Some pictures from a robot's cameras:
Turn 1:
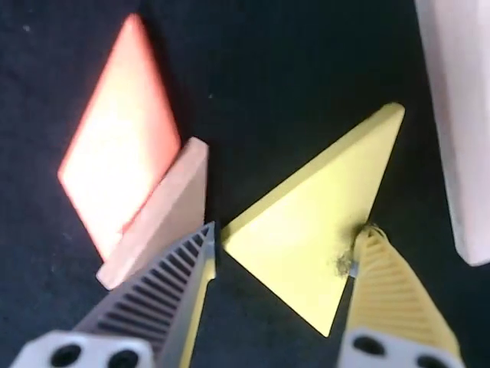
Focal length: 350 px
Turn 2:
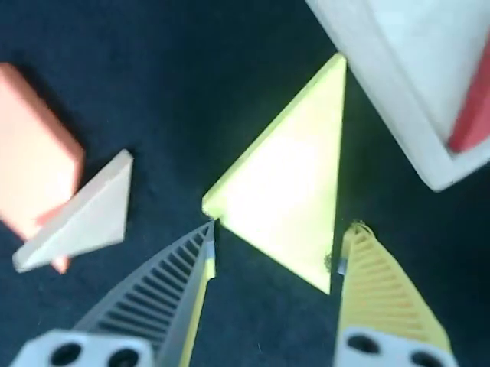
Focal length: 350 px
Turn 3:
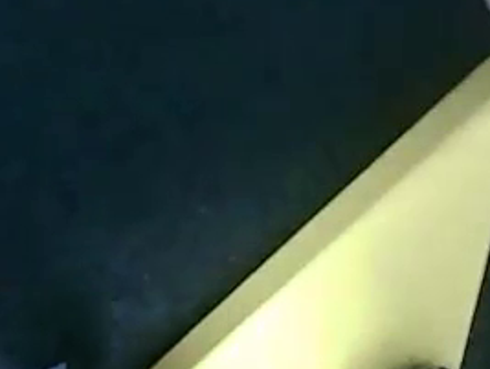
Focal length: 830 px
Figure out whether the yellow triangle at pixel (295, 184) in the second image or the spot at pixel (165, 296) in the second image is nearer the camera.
spot at pixel (165, 296) in the second image

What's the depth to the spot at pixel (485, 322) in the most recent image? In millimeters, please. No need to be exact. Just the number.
122

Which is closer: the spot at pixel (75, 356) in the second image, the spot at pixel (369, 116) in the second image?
spot at pixel (75, 356) in the second image

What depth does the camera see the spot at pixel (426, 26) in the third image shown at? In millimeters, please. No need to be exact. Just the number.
101

